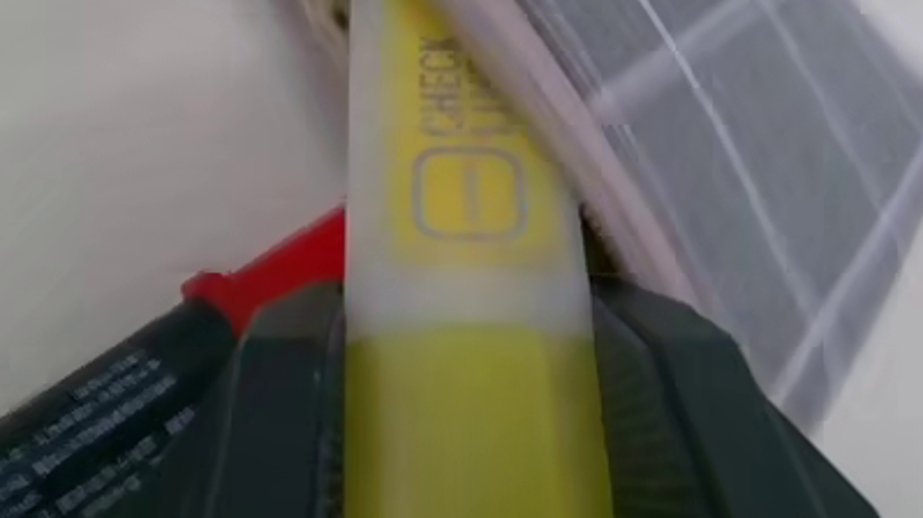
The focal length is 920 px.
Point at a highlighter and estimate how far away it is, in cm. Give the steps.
Pixel: (466, 445)
Edge pixels: (348, 329), (591, 329)
Apparent size = 591 - 348 = 243 px
True size ≈ 2.3 cm
Depth = focal length · true size / apparent size = 920 · 2.3 / 243 = 8.7 cm
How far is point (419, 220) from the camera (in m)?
0.094
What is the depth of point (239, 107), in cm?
14.0
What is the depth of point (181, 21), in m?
0.144
